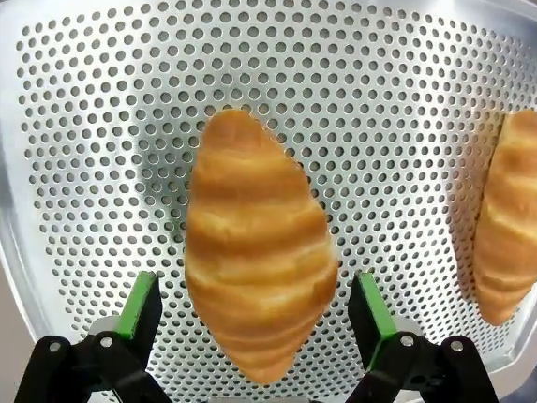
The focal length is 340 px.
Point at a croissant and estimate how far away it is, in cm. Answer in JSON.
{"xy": [251, 235], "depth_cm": 12.6}
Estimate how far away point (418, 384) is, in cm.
8.2
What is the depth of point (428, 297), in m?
0.196
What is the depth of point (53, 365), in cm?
7.1
